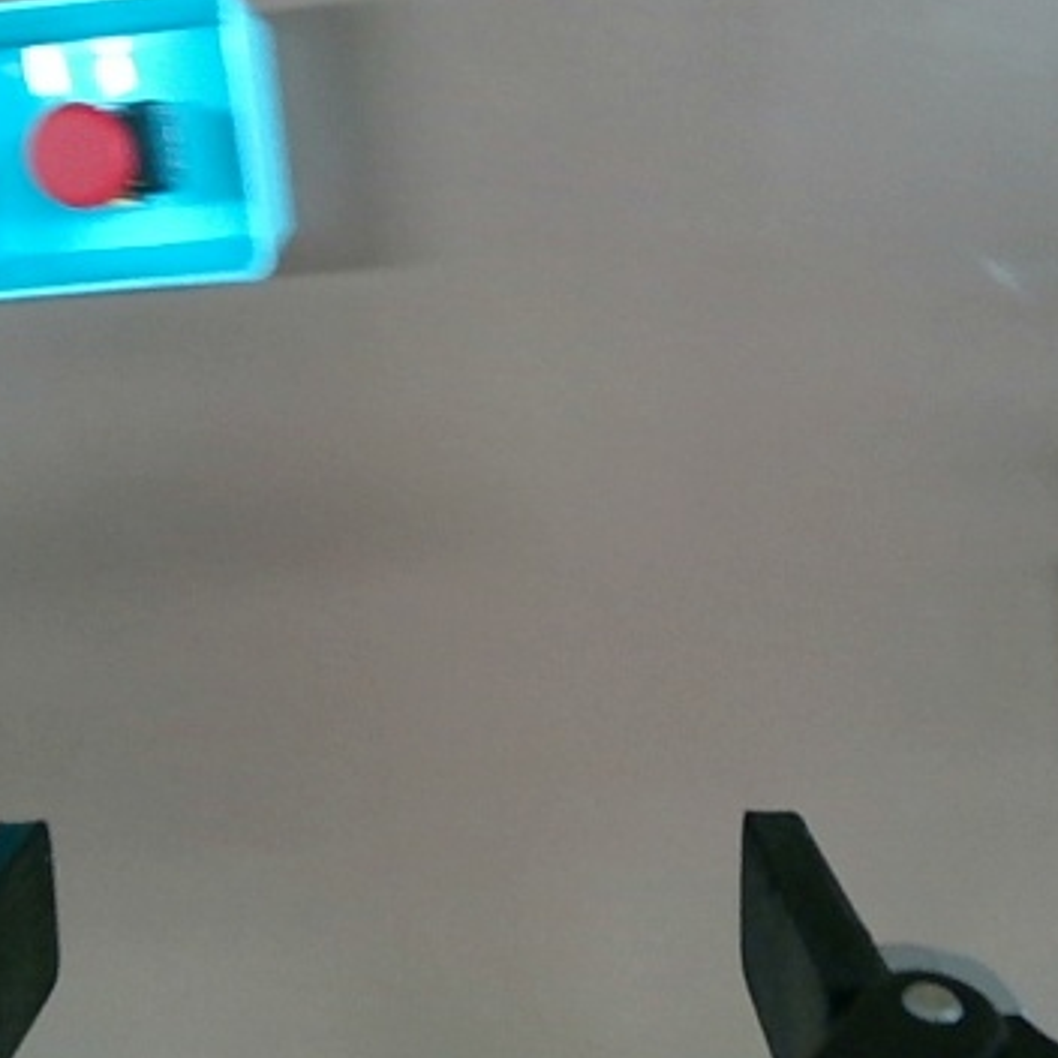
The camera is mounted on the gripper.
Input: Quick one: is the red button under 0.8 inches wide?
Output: No.
